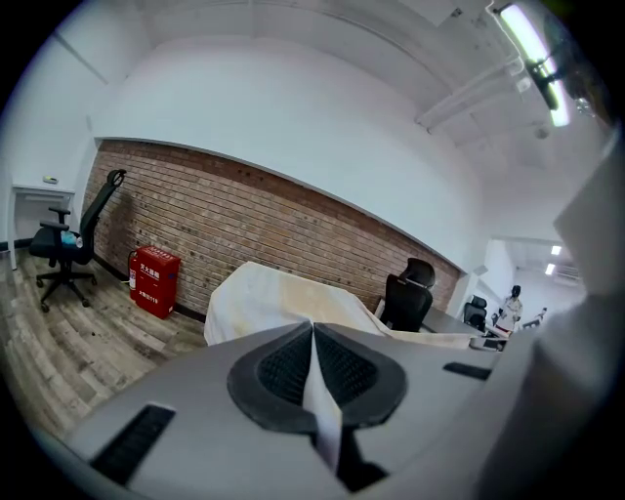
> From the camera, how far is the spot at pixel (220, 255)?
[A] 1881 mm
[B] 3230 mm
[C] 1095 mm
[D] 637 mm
[C]
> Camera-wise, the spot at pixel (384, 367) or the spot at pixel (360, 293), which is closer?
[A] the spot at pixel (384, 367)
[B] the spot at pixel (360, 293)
[A]
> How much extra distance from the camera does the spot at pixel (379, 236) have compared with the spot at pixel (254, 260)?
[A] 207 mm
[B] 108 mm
[A]
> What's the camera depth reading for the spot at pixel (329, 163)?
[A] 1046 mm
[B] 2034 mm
[A]
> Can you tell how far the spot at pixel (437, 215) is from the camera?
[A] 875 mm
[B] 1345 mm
[B]
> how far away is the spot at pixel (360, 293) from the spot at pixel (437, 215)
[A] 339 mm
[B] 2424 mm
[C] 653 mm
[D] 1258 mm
[D]
